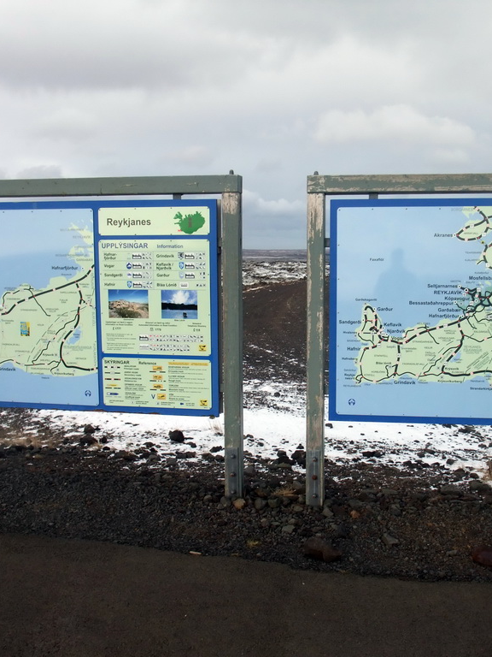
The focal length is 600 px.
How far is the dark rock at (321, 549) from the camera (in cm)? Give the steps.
Endpoints: (302, 544), (340, 557)
Actual size ≈ 26.8 cm
Apparent size = √((340 − 302)² + (557 − 544)²) = 40 px
Distance = focal length × actual size ÷ apparent size = 600 × 26.8 ÷ 40 = 402.0 cm
